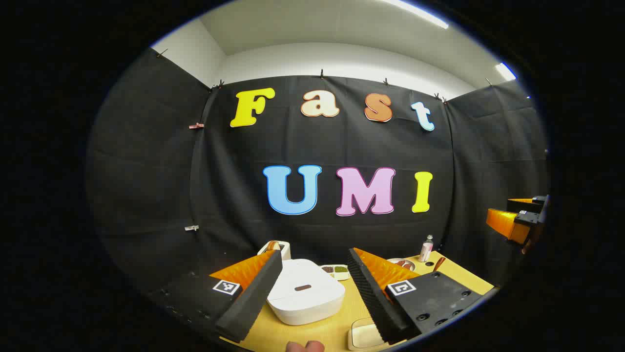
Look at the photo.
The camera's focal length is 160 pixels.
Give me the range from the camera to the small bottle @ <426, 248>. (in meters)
I'd estimate 0.626 m.
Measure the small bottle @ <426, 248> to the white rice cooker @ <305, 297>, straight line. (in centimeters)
Looks like 73.0 cm.
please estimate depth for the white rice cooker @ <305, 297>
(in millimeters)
I'd estimate 329 mm.
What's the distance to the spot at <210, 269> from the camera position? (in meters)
0.785 m or so.
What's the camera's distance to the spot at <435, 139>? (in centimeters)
Estimated at 81.9 cm.
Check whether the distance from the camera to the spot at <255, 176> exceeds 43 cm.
yes
